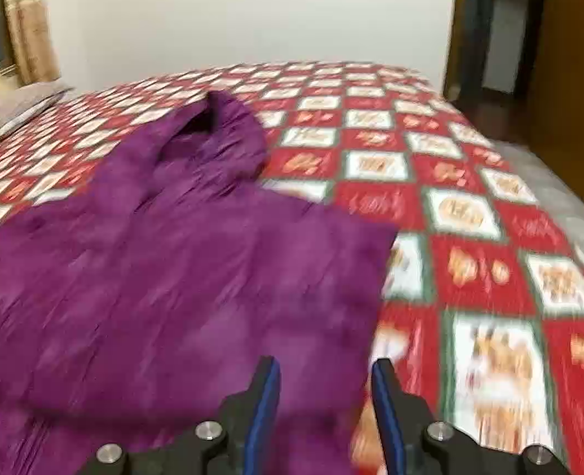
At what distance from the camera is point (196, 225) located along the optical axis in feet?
1.052

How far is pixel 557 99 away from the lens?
5.522 feet

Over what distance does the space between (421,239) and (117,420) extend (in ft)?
0.994

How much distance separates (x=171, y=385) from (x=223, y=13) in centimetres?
217.5

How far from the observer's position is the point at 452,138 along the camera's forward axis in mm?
534

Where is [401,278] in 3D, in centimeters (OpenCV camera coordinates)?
(9.3, 3.4, 27.7)

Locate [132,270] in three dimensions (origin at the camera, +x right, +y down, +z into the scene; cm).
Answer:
(-14.7, 2.6, 28.6)

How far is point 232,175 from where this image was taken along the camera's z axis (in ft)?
1.281

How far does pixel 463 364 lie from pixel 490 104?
3.954 meters

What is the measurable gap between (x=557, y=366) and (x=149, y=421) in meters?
0.295

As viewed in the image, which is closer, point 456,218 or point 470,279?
point 470,279

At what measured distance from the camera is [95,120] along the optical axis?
0.813 m

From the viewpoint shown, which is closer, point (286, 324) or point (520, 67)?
point (286, 324)

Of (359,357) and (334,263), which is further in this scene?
(334,263)

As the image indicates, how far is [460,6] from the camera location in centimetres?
158.3

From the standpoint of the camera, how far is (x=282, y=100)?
729 millimetres

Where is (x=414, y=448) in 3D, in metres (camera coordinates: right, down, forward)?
(0.028, 0.048, 0.063)

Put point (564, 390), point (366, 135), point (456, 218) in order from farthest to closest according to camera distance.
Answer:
point (366, 135) → point (456, 218) → point (564, 390)

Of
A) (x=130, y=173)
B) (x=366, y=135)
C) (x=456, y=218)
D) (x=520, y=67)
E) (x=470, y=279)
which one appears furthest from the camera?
(x=520, y=67)

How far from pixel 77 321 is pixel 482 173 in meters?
0.526

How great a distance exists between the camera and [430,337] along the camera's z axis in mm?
226

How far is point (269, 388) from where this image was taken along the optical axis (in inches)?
3.67

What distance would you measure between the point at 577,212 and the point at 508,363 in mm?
2012
